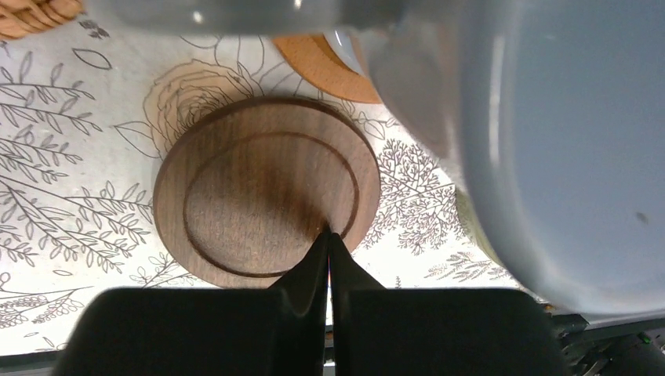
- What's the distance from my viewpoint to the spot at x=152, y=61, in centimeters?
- about 10.2 centimetres
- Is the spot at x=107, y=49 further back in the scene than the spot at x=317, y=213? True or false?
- false
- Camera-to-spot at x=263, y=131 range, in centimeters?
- about 11.8 centimetres
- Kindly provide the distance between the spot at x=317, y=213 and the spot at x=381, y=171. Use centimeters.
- about 3.4 centimetres
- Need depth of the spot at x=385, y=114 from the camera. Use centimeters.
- about 13.5 centimetres
